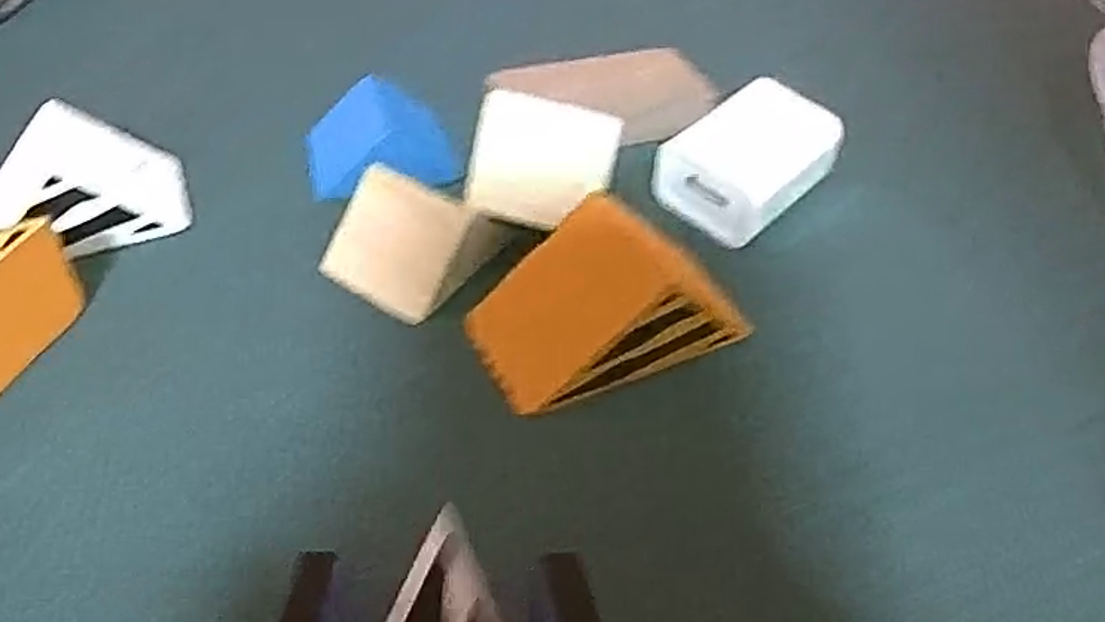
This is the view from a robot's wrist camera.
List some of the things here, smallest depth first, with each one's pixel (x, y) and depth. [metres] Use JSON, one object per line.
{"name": "orange striped triangular block", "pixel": [607, 301], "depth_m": 0.179}
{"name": "white rectangular block", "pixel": [533, 159], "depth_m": 0.196}
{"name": "beige wooden block", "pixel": [399, 244], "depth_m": 0.204}
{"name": "white rectangular block", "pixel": [729, 174], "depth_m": 0.210}
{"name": "blue block", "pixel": [377, 122], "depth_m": 0.224}
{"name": "beige wooden block", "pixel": [655, 94], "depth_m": 0.242}

